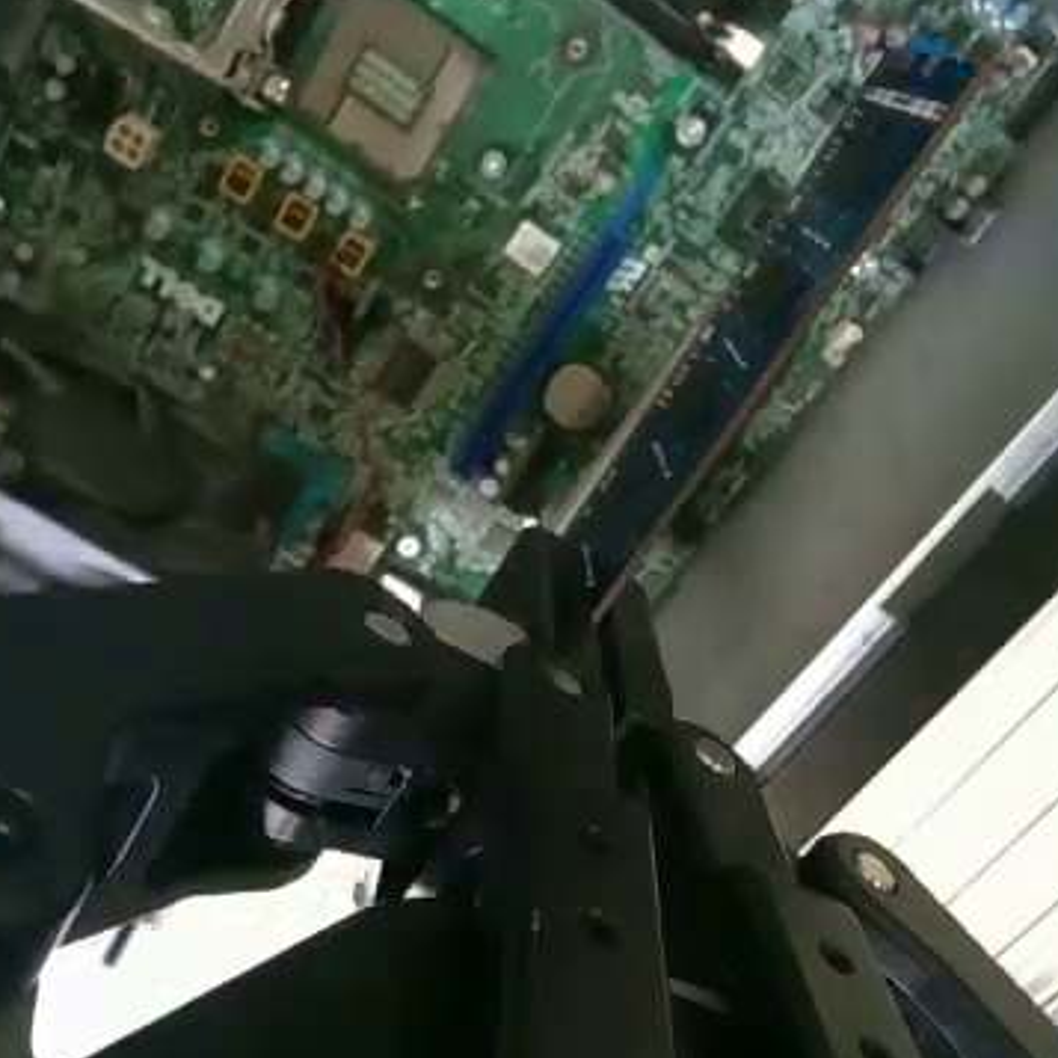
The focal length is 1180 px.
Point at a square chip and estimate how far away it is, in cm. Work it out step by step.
Pixel: (389, 81)
Opposite edges: (324, 34), (453, 124)
Size in the image = √((453 - 324)² + (124 - 34)²) = 157 px
Actual size ≈ 4.2 cm
Distance = focal length · actual size / size in the image = 1180 · 4.2 / 157 = 31.6 cm
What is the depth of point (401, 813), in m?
0.110
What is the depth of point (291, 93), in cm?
32.7
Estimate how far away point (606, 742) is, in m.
0.111
